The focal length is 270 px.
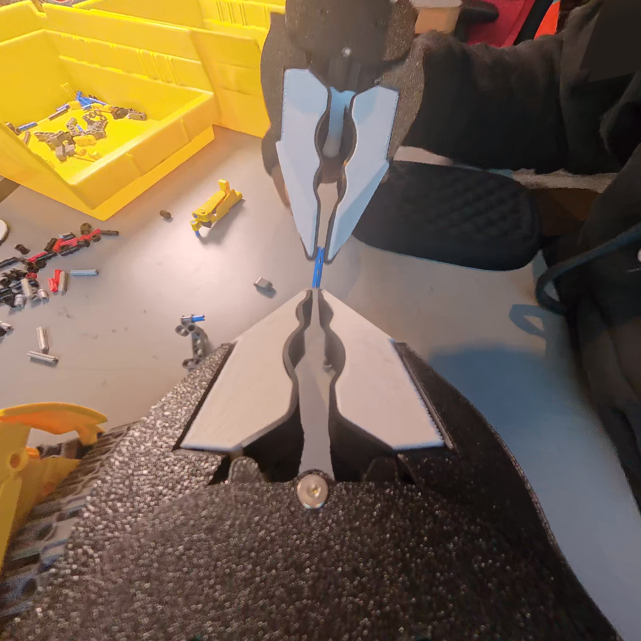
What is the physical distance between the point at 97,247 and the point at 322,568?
1.116 feet

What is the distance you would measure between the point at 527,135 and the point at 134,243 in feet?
1.340

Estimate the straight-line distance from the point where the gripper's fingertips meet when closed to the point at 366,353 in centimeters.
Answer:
6.7

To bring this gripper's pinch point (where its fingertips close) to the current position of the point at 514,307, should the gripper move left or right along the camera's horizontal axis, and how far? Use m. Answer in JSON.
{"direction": "right", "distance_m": 0.162}

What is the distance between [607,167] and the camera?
26.6 cm

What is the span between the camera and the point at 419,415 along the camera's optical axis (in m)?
0.071

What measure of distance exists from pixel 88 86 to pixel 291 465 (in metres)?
0.602

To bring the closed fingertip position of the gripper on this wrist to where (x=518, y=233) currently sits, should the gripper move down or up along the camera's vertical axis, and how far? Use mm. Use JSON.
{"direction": "up", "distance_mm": 63}

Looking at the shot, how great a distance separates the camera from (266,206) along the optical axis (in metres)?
0.297

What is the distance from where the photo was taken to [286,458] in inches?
6.76

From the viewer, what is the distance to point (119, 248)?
0.270m

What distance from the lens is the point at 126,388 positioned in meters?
0.199

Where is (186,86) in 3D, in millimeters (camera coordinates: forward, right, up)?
(330, -165, 288)

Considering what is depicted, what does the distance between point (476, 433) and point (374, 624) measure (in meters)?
0.045

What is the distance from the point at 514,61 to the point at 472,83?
0.042 meters

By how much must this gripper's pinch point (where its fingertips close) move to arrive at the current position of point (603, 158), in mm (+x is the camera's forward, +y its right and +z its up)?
(105, 271, 141)

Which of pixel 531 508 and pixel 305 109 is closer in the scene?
pixel 531 508

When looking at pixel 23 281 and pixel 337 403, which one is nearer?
pixel 337 403

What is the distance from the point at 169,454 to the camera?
6.2 centimetres

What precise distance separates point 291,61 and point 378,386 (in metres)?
0.177

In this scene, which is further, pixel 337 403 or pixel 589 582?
pixel 589 582

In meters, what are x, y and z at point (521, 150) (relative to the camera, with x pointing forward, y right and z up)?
(0.279, 0.209, 0.177)

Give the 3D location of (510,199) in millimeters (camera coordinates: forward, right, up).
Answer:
(262, 186, 118)

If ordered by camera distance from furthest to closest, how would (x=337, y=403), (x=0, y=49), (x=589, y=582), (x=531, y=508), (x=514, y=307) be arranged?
(x=0, y=49)
(x=514, y=307)
(x=589, y=582)
(x=337, y=403)
(x=531, y=508)

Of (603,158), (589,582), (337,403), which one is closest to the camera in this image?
(337,403)

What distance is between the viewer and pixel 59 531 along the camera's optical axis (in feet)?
0.309

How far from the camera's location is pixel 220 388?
0.079 meters
